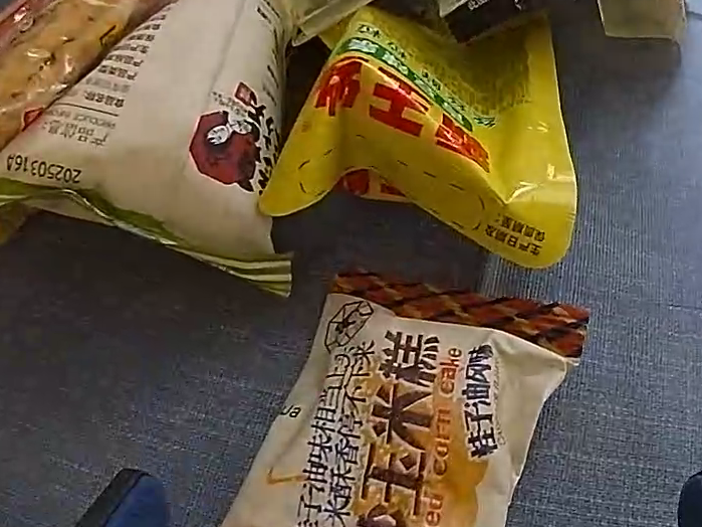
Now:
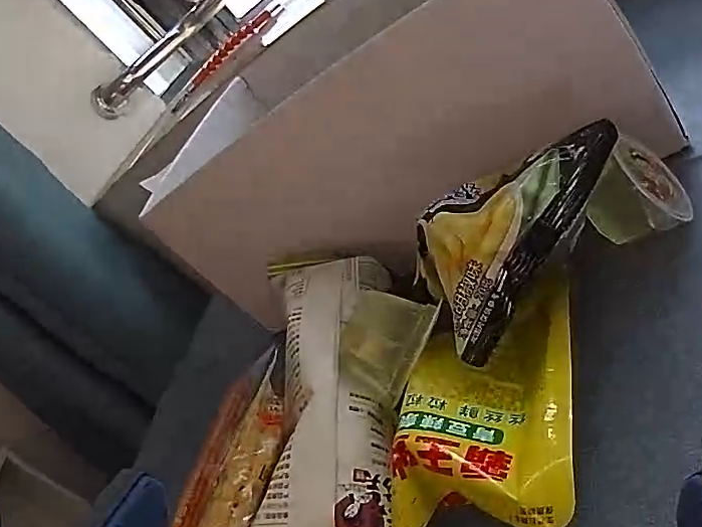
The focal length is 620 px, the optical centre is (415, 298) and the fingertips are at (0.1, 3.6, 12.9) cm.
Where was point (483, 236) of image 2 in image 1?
out of view
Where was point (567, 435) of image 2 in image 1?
[566, 164]
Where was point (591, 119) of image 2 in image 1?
out of view
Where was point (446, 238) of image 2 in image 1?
out of view
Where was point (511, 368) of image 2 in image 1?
[466, 71]
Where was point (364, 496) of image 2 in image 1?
[241, 123]
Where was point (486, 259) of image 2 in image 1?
out of view
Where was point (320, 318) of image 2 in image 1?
out of view
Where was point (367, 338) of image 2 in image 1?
out of view
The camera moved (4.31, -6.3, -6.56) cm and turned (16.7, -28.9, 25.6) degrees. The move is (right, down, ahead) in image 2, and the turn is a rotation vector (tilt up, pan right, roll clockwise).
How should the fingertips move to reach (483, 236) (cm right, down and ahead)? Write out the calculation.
Match in image 1: out of view, so can't triangulate
Estimated depth ≈ 21.6 cm
Right of the camera = (x - centre x) · depth / focal length = (483 - 415) · 21.6 / 620 = 2.4 cm
Down from the camera = (y - centre y) · depth / focal length = (236 - 298) · 21.6 / 620 = -2.2 cm
From the fingertips = (right, down, depth) - fingertips = (2.4, -2.2, 21.6) - (0.1, 3.6, 12.9) = (2.3, -5.8, 8.7) cm
Between the fingers? no
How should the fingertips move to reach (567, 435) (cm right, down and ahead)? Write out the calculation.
Match in image 1: (566, 164)
Lens distortion: small
Without the rotation = (566, 164) rotated by (-16.7, 28.9, -25.6) degrees = (898, 189)
Parallax in x = 898 - 567 = 331 px
Pixels from centre = 898 - 415 = 483 px
Depth = (focal length · move right - pixels from centre · move ahead) / parallax = (620 · 4.31 - 483 · (-6.56)) / 331 = (2672.2 - (-3168.48)) / 331 = 5840.68 / 331 = 17.6 cm
Right of the camera ≈ 4.5 cm
Down from the camera ≈ 4.1 cm
From the fingertips = (right, down, depth) - fingertips = (4.5, 4.1, 17.6) - (0.1, 3.6, 12.9) = (4.4, 0.5, 4.7) cm
Between the fingers? no
